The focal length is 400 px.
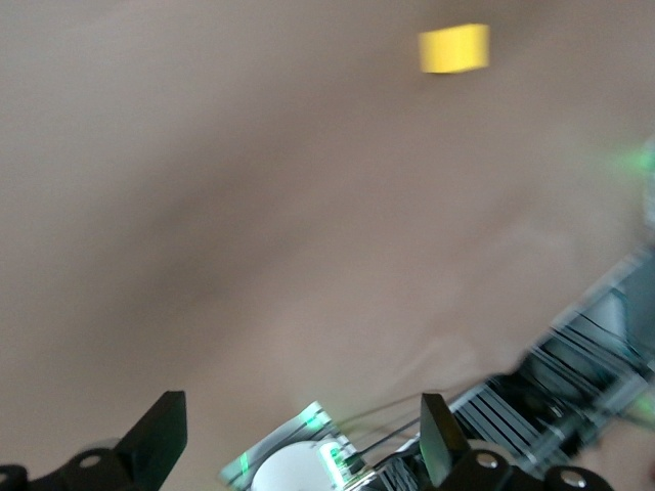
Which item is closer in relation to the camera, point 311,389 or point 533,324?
point 311,389

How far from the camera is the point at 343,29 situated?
0.47 m

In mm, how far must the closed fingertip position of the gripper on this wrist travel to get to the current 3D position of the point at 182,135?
374

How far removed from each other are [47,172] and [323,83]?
0.32m

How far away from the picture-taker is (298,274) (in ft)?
1.84

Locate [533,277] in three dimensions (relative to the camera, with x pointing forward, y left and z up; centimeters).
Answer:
(74.5, -38.3, -5.2)

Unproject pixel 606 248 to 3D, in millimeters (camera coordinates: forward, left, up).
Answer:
(801, -561, 4)

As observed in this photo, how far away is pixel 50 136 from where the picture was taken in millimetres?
398

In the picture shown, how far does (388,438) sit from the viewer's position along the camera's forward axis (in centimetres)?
73.7

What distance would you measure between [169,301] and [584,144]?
713mm

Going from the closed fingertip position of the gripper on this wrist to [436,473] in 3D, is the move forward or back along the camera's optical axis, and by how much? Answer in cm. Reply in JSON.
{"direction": "back", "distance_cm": 3.9}

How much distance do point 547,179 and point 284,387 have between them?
55.8 centimetres

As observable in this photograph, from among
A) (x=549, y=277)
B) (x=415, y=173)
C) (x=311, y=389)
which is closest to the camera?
(x=415, y=173)

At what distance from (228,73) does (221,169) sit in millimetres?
108

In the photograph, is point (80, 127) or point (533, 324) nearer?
point (80, 127)

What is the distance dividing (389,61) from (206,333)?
0.43 meters

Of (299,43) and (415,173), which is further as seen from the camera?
(415,173)

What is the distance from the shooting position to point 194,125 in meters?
0.45

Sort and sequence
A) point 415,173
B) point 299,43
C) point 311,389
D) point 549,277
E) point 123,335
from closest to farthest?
point 299,43
point 123,335
point 415,173
point 311,389
point 549,277

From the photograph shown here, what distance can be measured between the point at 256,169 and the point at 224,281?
0.504 feet

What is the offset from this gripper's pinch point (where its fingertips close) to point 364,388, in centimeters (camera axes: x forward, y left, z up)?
(51.6, -6.9, -17.5)

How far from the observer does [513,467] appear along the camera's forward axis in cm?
10.1

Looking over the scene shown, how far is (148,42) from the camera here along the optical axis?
40.2cm

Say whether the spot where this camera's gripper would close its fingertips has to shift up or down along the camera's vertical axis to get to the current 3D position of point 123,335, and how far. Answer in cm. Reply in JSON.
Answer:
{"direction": "down", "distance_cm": 4.5}

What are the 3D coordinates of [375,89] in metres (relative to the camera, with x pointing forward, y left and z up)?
(0.509, -0.057, 0.207)

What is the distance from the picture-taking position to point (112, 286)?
0.47 metres

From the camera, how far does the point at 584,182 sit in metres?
0.71
